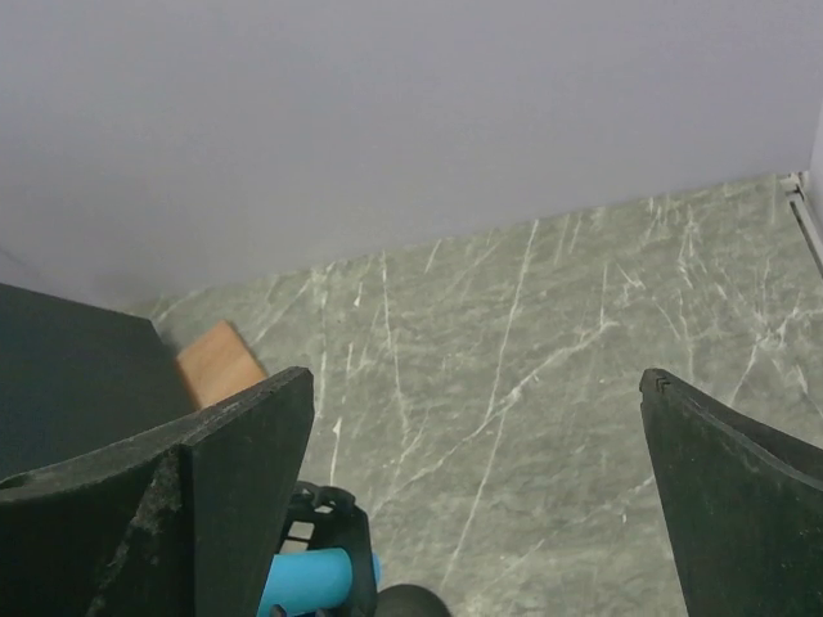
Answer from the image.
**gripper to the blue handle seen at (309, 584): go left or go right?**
left

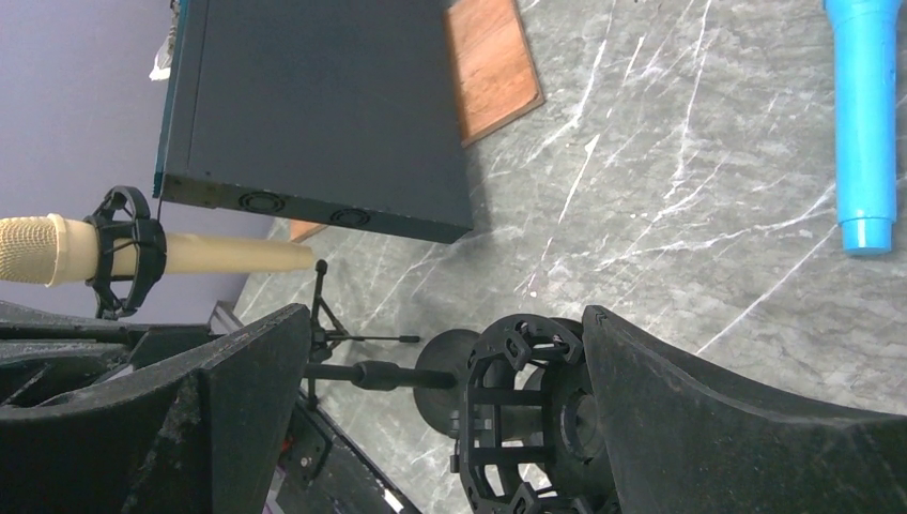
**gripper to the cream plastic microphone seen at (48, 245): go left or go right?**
left

